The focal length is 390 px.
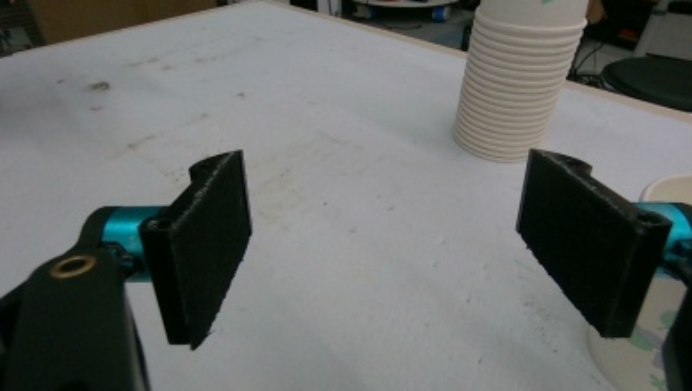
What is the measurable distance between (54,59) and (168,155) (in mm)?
299

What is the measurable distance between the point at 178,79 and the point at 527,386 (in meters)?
0.425

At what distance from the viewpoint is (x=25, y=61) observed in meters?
0.471

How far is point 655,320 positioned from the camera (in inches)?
5.33

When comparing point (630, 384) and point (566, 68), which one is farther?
point (566, 68)

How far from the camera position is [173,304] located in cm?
7.2

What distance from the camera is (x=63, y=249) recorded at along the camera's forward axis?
23.4 centimetres

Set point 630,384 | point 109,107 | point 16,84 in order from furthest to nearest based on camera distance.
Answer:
point 16,84 → point 109,107 → point 630,384

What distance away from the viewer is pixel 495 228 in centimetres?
24.4

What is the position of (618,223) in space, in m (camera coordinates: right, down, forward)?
(0.048, 0.005, 0.067)

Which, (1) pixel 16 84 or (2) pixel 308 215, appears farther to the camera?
(1) pixel 16 84

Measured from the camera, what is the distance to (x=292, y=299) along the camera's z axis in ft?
0.672

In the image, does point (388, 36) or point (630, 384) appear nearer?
point (630, 384)

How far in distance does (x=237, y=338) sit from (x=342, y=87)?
28.8 centimetres

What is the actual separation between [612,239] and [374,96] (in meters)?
0.340

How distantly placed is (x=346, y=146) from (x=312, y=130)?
4.0 centimetres

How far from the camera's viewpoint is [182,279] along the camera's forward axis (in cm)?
7.1

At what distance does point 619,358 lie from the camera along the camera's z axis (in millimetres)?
162

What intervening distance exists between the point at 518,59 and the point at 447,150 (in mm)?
87

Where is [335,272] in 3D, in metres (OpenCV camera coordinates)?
(-0.006, 0.044, 0.218)

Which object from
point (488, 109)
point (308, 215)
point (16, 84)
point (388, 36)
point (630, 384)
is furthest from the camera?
point (388, 36)

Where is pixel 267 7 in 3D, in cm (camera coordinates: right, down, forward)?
(-13.2, -31.6, 65.0)

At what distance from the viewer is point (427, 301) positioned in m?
0.203
